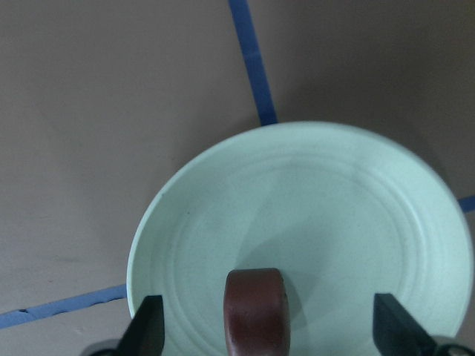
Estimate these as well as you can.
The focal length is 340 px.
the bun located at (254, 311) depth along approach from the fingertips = 2.7 cm.
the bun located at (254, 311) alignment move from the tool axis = Left 0.4 cm, down 1.8 cm.
